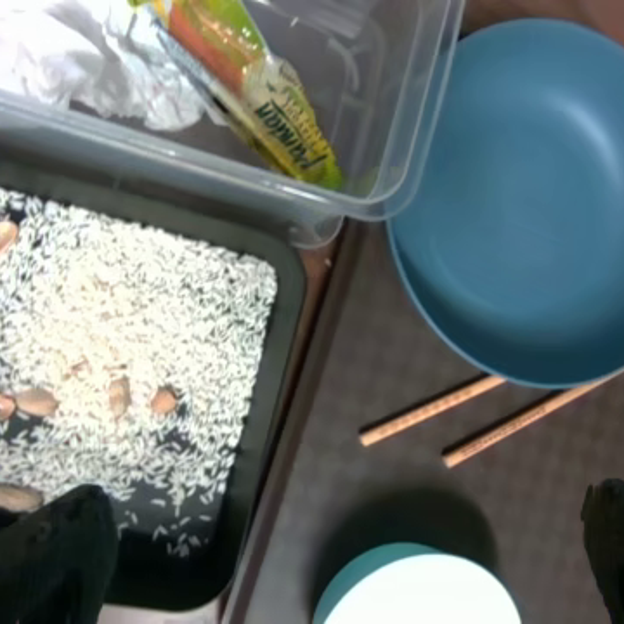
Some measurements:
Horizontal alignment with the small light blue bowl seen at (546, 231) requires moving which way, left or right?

right

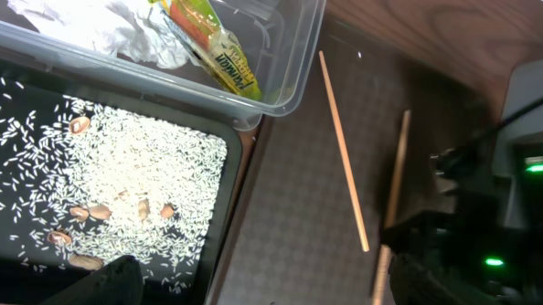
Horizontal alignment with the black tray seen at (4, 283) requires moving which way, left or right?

left

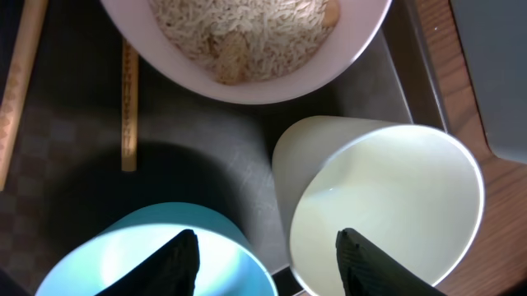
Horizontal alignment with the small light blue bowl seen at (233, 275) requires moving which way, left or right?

left

